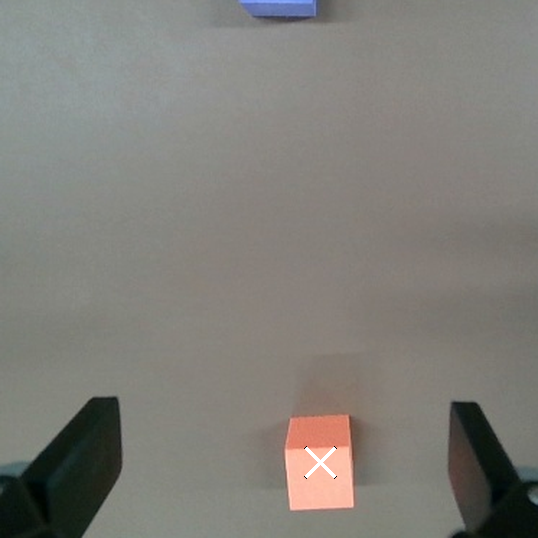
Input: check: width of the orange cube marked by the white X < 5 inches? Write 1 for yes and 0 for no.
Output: 1
